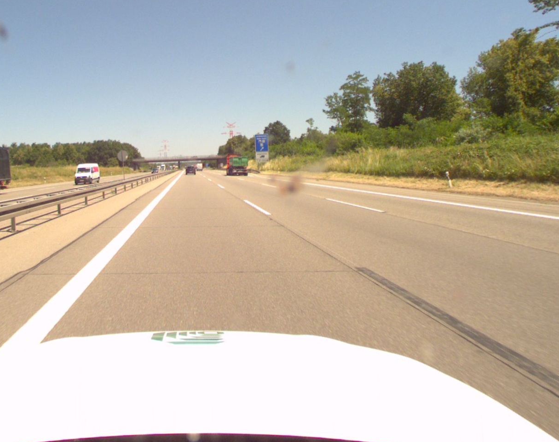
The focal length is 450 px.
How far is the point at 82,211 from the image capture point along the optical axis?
1504 cm

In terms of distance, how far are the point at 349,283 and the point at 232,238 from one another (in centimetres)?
392

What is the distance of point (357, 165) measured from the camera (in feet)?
150

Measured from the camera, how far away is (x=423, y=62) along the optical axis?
77.3m

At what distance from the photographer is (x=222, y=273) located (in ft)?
20.9

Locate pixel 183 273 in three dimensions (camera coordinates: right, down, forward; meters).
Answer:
(-1.39, 0.74, 6.34)

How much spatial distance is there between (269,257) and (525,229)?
6.93 metres

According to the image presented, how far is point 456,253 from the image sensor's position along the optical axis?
27.5 ft

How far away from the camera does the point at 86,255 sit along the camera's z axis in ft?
24.0

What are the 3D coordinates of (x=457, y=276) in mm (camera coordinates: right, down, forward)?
(2237, 680, 6707)

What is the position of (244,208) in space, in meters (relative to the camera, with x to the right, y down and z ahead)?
(-1.36, -0.44, 16.12)

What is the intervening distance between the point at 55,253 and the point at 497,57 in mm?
62590

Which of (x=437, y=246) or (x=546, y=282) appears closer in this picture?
(x=546, y=282)

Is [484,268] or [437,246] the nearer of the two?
[484,268]

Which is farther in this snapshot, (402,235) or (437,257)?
(402,235)

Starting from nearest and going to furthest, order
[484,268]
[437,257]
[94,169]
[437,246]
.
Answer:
[484,268] < [437,257] < [437,246] < [94,169]

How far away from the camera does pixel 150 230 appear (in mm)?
10341

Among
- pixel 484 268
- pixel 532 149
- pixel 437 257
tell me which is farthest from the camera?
pixel 532 149

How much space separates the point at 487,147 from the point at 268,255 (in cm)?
2465

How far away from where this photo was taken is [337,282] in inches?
241

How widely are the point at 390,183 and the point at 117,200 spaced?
66.4 ft

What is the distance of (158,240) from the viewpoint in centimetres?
900

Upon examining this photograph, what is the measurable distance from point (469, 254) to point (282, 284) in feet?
12.8
